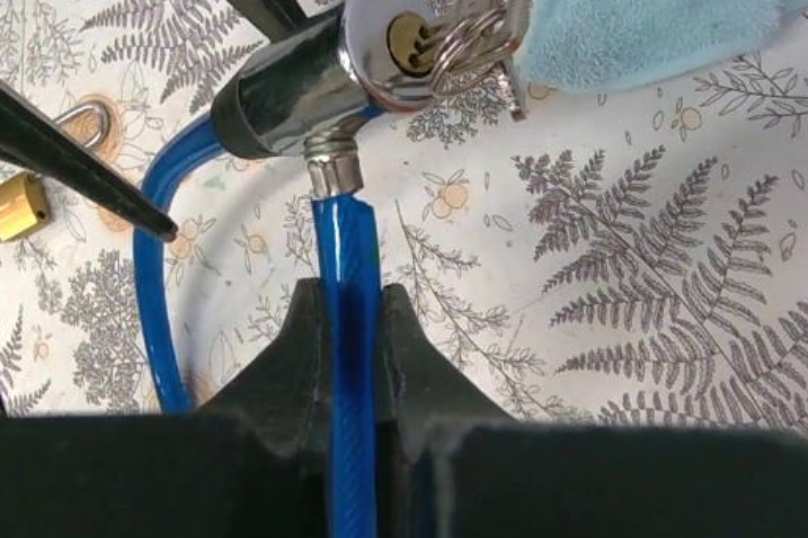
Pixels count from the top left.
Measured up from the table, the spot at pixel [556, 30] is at 0.9in.
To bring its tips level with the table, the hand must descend 5.1in.
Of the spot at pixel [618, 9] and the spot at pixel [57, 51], the spot at pixel [618, 9] is higher.
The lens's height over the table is 10.6in.
